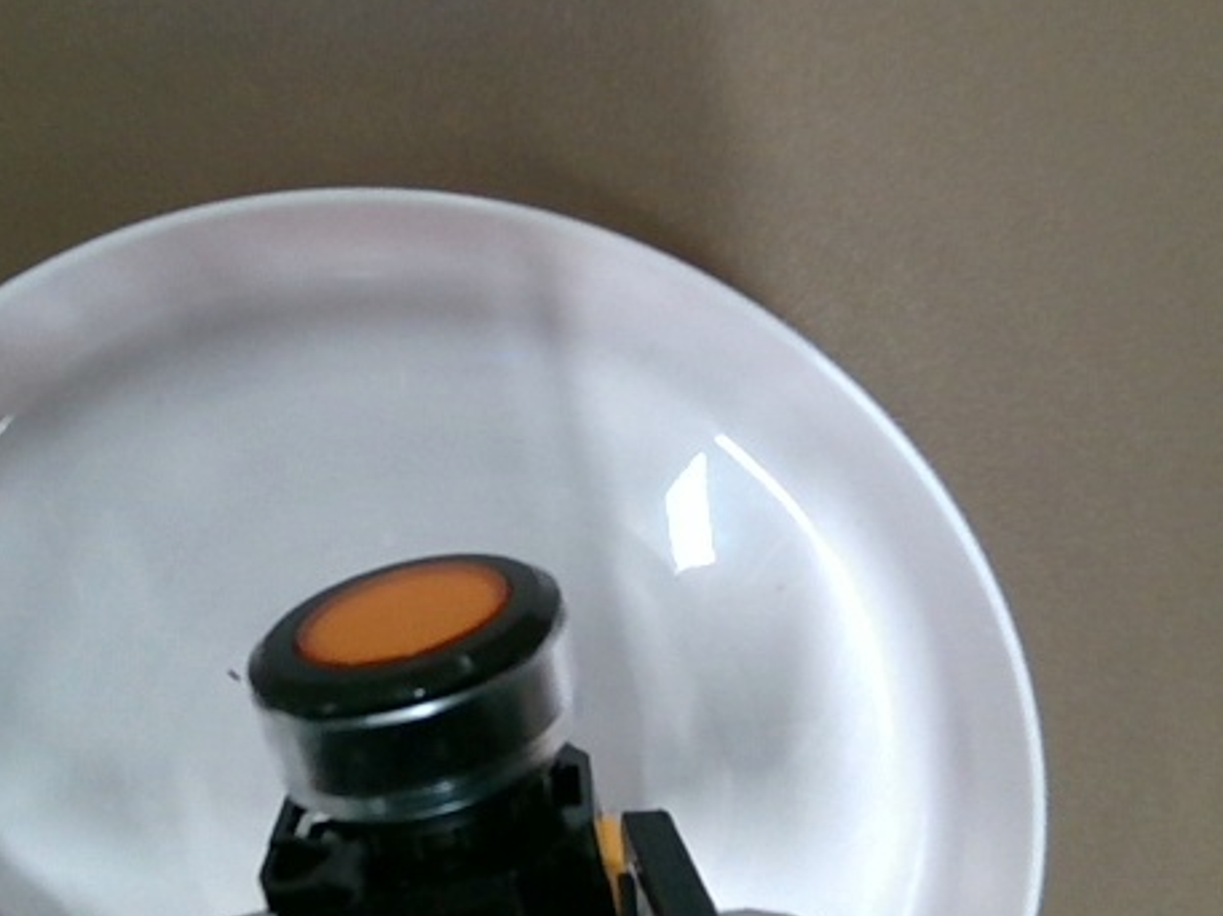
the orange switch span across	34 millimetres
